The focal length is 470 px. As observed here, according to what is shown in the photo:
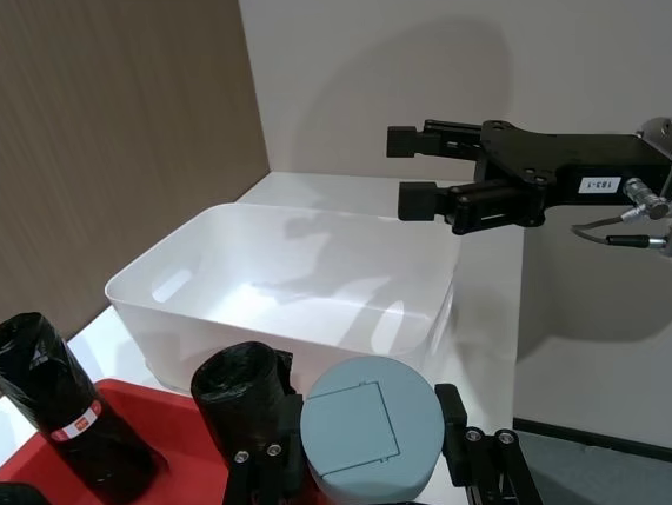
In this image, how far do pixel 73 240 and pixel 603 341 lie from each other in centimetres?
92.2

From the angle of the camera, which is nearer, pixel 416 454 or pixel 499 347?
pixel 416 454

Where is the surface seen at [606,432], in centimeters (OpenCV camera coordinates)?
(61.0, 40.6, 101.0)

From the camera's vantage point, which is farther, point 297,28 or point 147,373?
point 297,28

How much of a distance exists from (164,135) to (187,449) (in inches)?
17.59

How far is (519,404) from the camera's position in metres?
1.05

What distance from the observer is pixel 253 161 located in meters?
0.88

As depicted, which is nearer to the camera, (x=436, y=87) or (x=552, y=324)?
(x=436, y=87)

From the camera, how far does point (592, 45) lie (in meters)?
0.62

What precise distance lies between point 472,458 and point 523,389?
98.9cm

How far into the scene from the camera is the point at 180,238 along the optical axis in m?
0.51

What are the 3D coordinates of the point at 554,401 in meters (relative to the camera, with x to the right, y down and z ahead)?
(0.492, 0.336, 1.015)

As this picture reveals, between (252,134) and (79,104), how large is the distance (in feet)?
1.18

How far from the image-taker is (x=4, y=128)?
46.2 centimetres

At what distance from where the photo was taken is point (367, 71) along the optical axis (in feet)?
2.45

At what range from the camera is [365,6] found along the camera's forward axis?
695 mm

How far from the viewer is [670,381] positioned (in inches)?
34.80

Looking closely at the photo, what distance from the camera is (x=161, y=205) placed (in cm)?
67.7

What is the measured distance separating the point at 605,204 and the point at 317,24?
2.026ft

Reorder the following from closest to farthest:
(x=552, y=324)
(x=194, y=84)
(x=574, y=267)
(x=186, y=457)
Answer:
(x=186, y=457) → (x=194, y=84) → (x=574, y=267) → (x=552, y=324)

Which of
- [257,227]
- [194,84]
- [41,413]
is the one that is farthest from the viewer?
[194,84]

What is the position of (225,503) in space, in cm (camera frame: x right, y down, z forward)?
(-3.4, 7.8, 14.3)

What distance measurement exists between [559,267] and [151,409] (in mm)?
737
